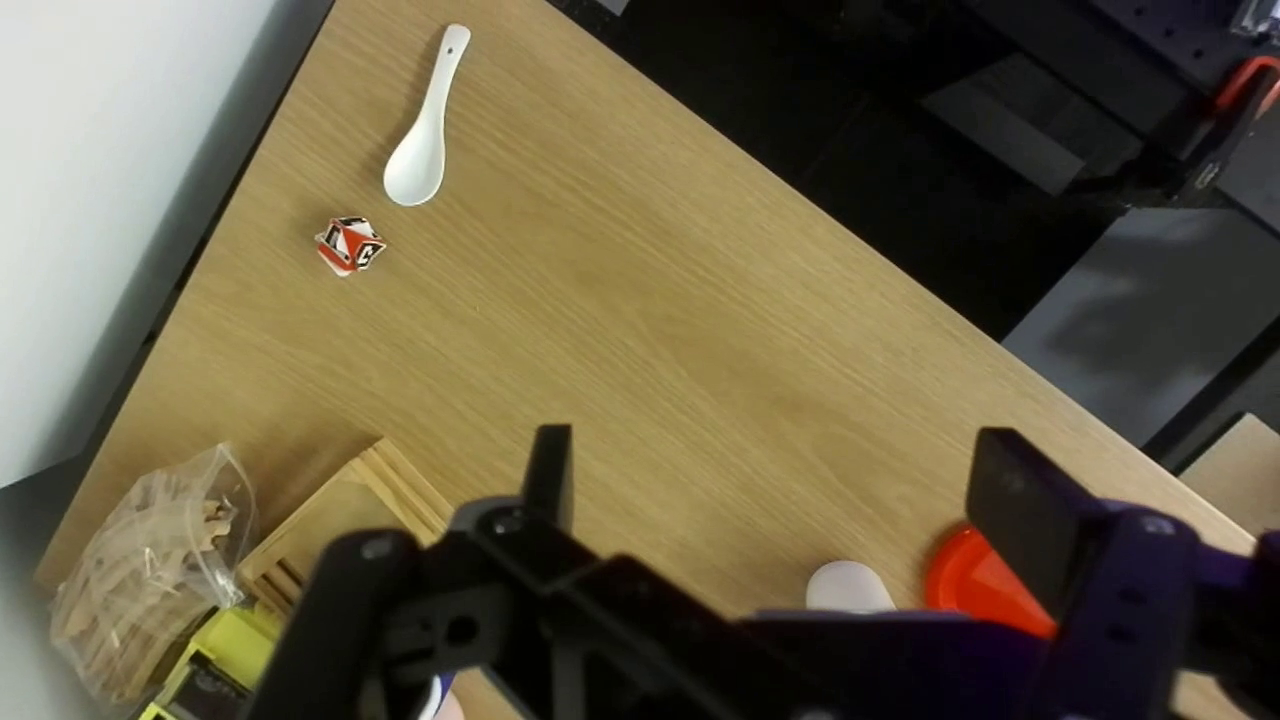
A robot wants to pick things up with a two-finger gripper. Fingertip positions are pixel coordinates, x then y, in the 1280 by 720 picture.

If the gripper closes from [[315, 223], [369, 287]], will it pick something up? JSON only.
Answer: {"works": true}

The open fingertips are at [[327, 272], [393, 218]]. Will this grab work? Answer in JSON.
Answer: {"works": true}

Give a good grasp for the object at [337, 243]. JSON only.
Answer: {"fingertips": [[350, 206], [365, 284]]}

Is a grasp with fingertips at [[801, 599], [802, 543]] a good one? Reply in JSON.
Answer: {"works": false, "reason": "misses"}

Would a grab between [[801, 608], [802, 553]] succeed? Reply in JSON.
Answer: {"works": false, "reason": "slips"}

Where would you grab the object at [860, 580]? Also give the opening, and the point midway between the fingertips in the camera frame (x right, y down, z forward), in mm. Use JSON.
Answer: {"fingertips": [[845, 552], [846, 608]], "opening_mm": 51, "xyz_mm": [172, 180, 610]}

